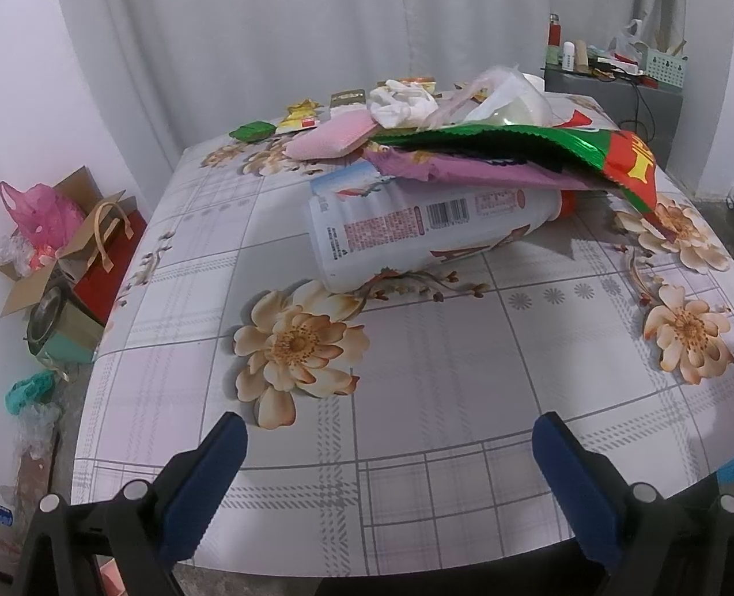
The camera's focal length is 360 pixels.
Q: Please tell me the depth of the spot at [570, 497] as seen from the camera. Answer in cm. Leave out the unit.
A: 7.0
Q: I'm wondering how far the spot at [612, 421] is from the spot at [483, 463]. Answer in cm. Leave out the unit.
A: 7.8
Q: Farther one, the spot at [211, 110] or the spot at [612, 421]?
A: spot at [211, 110]
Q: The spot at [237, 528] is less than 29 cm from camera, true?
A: Yes
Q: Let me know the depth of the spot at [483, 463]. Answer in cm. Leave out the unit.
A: 15.4
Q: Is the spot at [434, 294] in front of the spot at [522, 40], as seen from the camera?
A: Yes
